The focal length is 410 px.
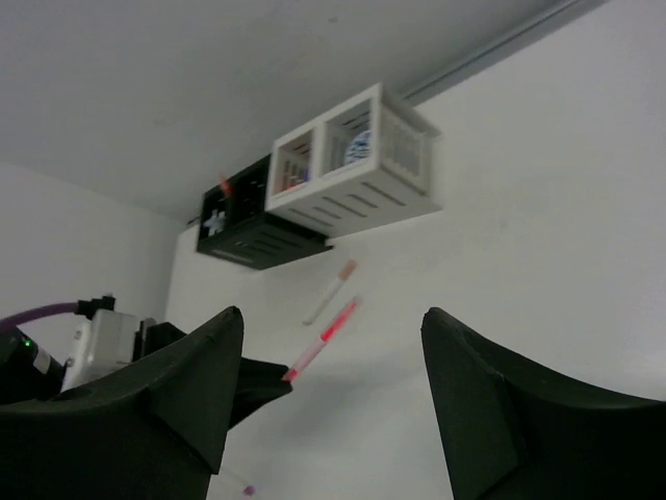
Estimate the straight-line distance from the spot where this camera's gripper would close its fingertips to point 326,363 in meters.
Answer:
0.438

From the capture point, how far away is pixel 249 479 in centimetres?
61.4

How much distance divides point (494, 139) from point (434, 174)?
84mm

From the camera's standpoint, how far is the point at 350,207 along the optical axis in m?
0.514

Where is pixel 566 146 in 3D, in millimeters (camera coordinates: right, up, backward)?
(231, 111, -414)

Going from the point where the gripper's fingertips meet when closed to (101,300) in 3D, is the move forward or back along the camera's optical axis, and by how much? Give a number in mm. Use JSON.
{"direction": "forward", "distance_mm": 115}

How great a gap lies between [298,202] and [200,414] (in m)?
0.421

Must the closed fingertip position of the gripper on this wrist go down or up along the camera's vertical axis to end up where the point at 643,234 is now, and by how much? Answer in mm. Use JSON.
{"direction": "up", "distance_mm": 39}

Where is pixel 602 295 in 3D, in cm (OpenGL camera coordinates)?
(23.0, -3.5, -35.7)

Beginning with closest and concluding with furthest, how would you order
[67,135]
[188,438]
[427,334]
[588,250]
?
[188,438] < [427,334] < [588,250] < [67,135]

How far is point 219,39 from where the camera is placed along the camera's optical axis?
57.8cm

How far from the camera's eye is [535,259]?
1.331 feet

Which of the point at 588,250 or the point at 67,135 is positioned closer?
the point at 588,250

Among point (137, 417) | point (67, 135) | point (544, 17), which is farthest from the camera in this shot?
point (67, 135)

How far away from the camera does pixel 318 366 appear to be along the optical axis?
1.890ft

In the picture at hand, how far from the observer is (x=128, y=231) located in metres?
1.064

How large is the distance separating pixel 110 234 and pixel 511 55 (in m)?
0.974

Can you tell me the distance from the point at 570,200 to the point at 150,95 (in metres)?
0.659

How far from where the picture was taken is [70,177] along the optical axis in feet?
3.154

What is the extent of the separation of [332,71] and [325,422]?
509 millimetres

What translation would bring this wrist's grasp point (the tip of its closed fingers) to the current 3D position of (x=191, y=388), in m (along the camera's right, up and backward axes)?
(-0.032, -0.009, 0.054)

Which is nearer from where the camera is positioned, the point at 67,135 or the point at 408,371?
the point at 408,371

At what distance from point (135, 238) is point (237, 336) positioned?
106.5 centimetres

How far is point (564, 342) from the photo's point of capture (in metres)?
0.367

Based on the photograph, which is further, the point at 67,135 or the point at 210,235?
the point at 67,135

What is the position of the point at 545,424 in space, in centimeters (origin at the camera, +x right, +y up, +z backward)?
(3.2, -2.6, -6.2)

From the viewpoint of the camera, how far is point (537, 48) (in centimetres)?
46.9
